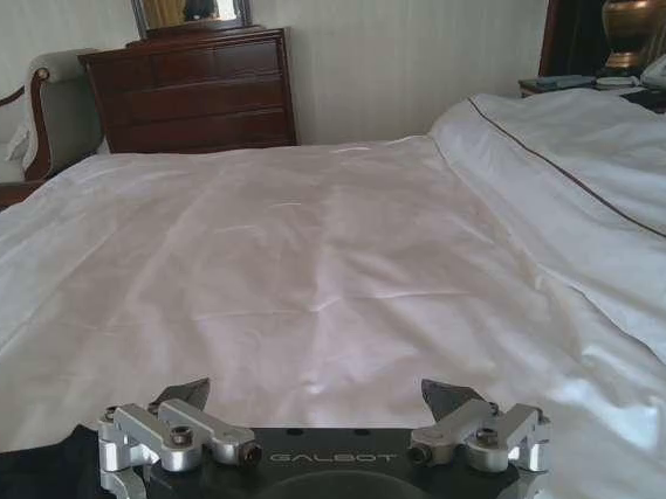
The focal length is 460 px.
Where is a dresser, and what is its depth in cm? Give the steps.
Pixel: (190, 94)
Edges: (94, 96), (289, 80)
Size in the image = √((289 - 94)² + (96 - 80)²) = 196 px
True size ≈ 113.1 cm
Distance = focal length × true size / size in the image = 460 × 113.1 / 196 = 265.4 cm
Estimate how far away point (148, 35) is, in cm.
283.3
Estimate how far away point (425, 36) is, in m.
2.814
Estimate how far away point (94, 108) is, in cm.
288.9
